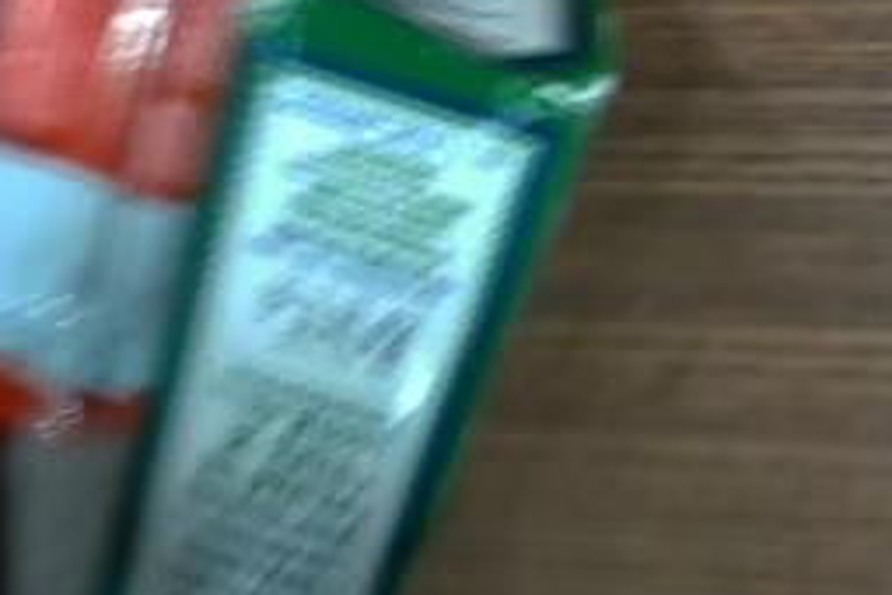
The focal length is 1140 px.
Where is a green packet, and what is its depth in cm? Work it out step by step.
Location: (428, 64)
Edges: (166, 380), (457, 457)
Span in pixels = sqrt((457 - 166)^2 + (457 - 380)^2) = 301 px
True span: about 2.6 cm
Distance from the camera = focal length * true span / span in pixels = 1140 * 2.6 / 301 = 9.8 cm
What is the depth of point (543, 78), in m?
0.093
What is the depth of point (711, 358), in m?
0.123
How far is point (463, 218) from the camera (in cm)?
9.3
